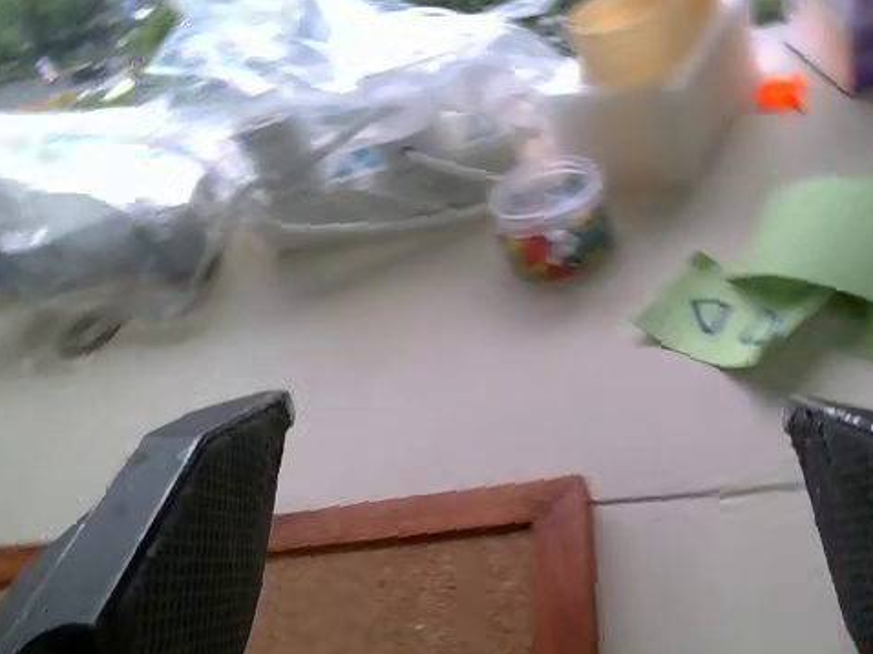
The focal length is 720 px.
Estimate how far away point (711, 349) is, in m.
0.275
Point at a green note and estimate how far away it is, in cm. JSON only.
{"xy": [848, 236], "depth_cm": 26.7}
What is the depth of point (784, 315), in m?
0.273
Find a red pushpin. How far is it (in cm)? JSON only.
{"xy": [780, 94], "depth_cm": 40.5}
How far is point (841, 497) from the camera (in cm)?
8.7
